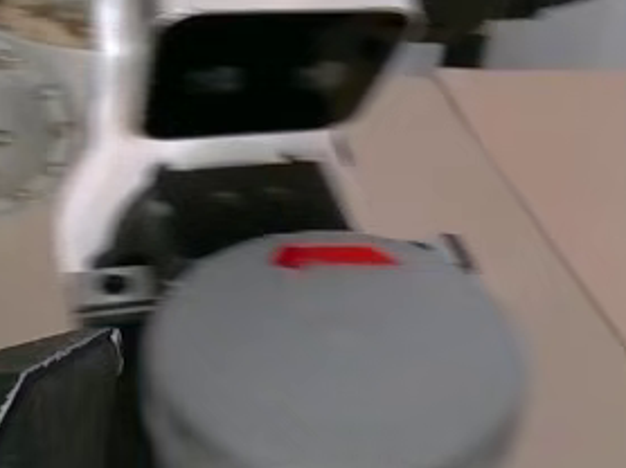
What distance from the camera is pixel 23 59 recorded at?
0.236m

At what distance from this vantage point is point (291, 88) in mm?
152

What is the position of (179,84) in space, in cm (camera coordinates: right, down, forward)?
(-2.1, -2.4, 14.3)

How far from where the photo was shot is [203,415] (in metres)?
0.101

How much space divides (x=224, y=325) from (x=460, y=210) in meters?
0.427

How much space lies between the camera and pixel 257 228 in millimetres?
157

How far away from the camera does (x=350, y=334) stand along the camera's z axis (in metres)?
0.111

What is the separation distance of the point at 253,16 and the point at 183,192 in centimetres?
4.6

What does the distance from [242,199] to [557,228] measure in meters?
0.391

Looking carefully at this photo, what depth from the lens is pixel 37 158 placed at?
24.6cm

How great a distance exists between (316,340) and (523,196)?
0.457 meters

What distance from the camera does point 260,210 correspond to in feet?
0.529

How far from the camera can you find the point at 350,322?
0.114 m

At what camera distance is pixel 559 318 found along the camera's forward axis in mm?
453

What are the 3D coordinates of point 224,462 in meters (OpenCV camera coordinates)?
(-0.010, 0.026, 0.100)

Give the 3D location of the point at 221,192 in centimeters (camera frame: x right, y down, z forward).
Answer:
(-1.7, -0.8, 16.5)
